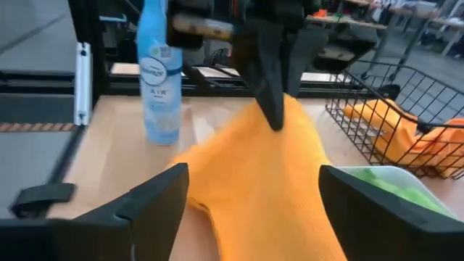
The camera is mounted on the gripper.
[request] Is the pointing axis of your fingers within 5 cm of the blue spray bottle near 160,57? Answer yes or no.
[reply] No.
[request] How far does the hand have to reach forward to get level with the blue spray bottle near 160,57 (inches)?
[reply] 8.7 in.
